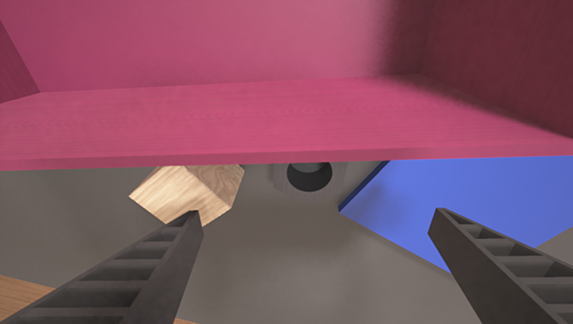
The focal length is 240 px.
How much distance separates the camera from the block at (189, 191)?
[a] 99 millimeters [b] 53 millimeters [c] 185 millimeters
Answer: [a] 99 millimeters
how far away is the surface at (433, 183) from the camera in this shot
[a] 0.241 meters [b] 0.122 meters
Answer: [b] 0.122 meters
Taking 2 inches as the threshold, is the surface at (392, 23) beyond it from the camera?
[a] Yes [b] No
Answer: [a] Yes
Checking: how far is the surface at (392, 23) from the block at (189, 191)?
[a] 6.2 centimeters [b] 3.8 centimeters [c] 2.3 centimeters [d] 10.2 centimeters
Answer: [d] 10.2 centimeters
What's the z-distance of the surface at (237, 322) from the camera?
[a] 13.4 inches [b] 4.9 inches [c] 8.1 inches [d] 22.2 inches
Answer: [c] 8.1 inches
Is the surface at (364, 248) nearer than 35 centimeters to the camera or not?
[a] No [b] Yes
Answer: [b] Yes
